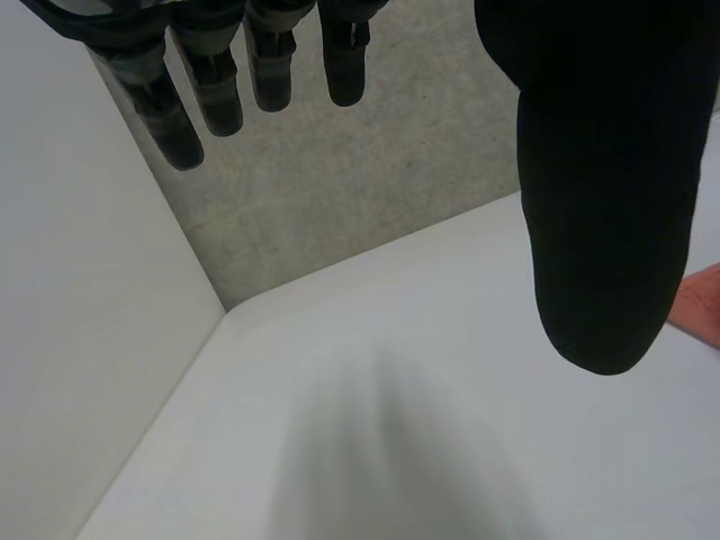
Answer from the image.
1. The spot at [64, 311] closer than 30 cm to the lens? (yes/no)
No.
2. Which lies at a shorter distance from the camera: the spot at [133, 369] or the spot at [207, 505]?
The spot at [207, 505].
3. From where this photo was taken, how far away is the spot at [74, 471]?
32.8 cm.
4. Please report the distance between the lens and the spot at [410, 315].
42.8 cm.
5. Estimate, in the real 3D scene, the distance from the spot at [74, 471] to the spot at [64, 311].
13.3 cm.
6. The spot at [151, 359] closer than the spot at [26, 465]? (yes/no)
No.
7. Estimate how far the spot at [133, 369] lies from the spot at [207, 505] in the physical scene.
20.4 cm.
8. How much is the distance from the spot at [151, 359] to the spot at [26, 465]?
17.6 cm.
